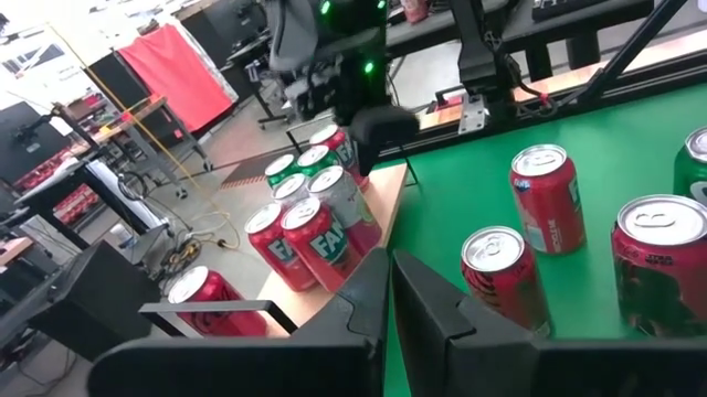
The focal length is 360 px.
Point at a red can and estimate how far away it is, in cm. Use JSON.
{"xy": [263, 229], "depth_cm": 44.7}
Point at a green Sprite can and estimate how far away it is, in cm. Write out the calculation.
Location: (317, 159)
Opposite edges: (298, 167), (332, 152)
Size in pixels = sqrt((332 - 298)^2 + (167 - 152)^2) = 37 px
True size: about 5.7 cm
Distance = focal length * true size / size in pixels = 360 * 5.7 / 37 = 55.5 cm
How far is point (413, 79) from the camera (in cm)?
347.8
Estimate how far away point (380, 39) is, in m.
0.36
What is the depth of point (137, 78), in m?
4.57
